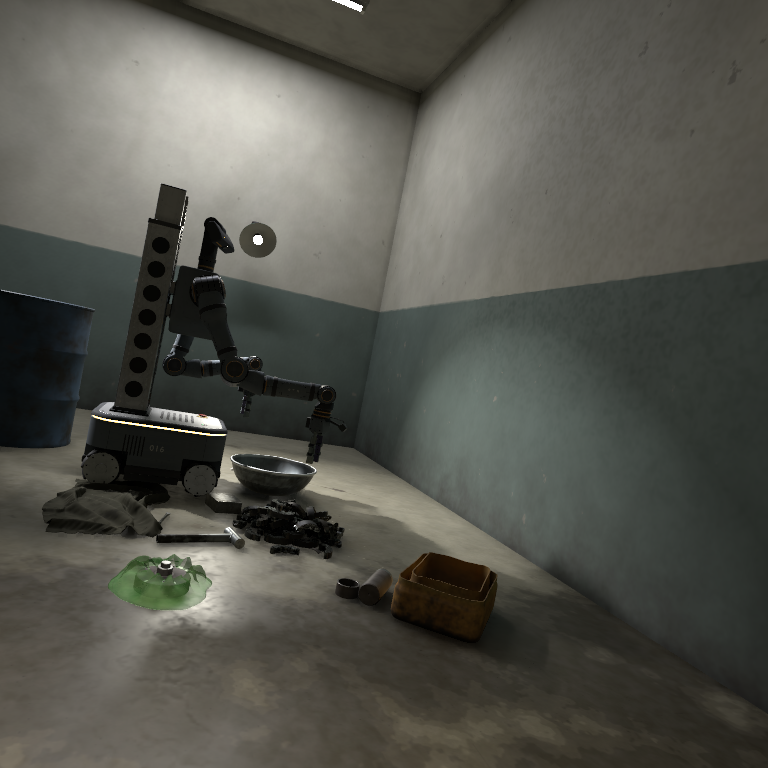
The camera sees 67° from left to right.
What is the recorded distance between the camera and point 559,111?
2394 millimetres

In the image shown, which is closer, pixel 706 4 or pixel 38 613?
pixel 38 613

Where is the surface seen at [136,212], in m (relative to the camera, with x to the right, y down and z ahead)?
(-1.543, -1.069, 3.599)

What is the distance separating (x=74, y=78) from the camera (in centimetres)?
343.6

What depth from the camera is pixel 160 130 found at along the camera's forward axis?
361.0 cm

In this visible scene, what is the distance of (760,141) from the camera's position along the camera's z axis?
147.9 cm

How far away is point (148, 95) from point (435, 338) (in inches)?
92.77

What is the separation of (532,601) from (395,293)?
2611 millimetres

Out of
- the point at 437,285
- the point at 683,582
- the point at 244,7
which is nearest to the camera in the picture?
the point at 683,582

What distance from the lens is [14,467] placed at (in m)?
1.995

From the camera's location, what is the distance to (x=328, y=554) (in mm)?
1665

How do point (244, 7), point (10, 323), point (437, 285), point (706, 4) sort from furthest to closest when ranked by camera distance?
1. point (244, 7)
2. point (437, 285)
3. point (10, 323)
4. point (706, 4)

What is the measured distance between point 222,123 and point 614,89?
8.433 feet

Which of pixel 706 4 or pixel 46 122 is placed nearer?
pixel 706 4

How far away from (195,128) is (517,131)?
2115mm

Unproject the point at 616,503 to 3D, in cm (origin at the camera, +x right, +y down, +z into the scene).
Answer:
(69.3, 35.6, 172.2)

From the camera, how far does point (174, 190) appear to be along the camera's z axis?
206.2cm

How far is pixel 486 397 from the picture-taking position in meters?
2.542

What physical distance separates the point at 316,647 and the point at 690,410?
3.680ft

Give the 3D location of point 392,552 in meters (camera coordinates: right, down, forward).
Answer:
(0.027, 0.540, 1.850)

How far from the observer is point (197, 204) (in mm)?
3713

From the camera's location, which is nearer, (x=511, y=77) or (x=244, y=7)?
(x=511, y=77)

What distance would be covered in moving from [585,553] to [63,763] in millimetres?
1499
